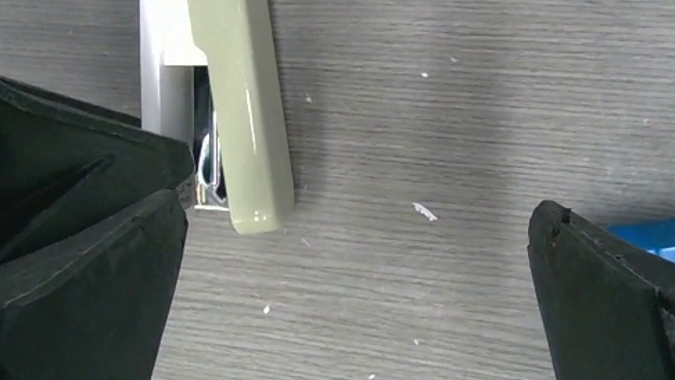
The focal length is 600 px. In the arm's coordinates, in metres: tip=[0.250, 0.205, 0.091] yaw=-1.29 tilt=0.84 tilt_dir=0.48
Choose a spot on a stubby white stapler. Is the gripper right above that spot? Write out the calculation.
Stubby white stapler: pixel (212, 107)
Where the gripper would land: (401, 177)
Offset right in the picture ≈ -0.064 m
Offset up in the picture ≈ 0.026 m
Picture right, in the arm's axes = (cos(yaw), sin(yaw)) = (cos(-1.29), sin(-1.29)) = (0.277, -0.961)
Picture up, in the arm's axes = (-sin(yaw), cos(yaw)) = (0.961, 0.277)
Move = offset right · picture right + offset up · picture up = -0.064 · (0.277, -0.961) + 0.026 · (0.961, 0.277) = (0.007, 0.069) m
Target = tip + move = (0.250, 0.205) + (0.007, 0.069) = (0.257, 0.274) m
Length of the move = √(0.007² + 0.069²) = 0.069 m
Lined up (within 0.02 m)? 0.069 ≥ 0.02, so no
